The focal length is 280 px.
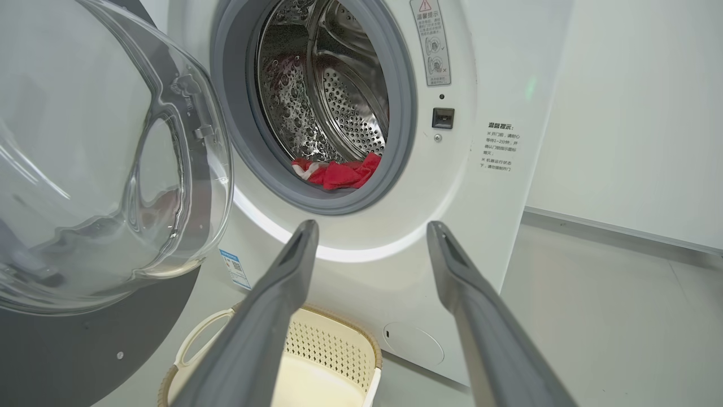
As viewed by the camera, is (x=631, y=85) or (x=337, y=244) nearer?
(x=337, y=244)

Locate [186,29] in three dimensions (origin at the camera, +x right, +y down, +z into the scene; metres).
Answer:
(-0.246, -0.244, 0.387)

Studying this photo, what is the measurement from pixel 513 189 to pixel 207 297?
70.2 centimetres

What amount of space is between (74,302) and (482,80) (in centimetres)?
37.1

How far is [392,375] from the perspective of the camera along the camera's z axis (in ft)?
1.622

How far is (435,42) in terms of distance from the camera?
9.96 inches

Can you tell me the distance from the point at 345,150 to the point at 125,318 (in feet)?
1.938

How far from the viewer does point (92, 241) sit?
0.186m

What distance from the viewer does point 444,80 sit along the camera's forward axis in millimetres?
264

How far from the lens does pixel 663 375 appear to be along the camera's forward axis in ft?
1.512

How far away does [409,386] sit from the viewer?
47.4 cm

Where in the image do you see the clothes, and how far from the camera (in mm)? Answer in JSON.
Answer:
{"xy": [339, 172], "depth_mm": 461}

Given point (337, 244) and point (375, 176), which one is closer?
point (375, 176)

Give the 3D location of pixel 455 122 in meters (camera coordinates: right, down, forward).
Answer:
(0.096, -0.079, 0.277)

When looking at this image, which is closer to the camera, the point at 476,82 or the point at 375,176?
the point at 476,82

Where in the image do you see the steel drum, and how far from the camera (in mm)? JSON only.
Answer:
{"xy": [339, 107], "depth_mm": 722}

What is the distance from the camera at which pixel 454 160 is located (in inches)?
11.44

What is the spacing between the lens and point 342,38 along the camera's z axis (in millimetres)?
642

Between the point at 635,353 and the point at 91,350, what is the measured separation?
2.713ft
